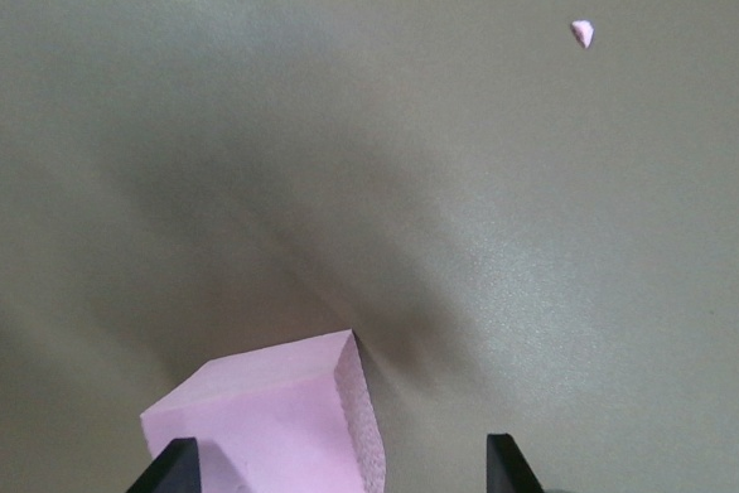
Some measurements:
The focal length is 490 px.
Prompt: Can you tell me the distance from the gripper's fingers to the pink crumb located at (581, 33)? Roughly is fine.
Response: 18 cm.

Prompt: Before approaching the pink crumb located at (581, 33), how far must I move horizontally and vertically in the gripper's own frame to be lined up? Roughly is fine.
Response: 9 cm right, then 15 cm up.

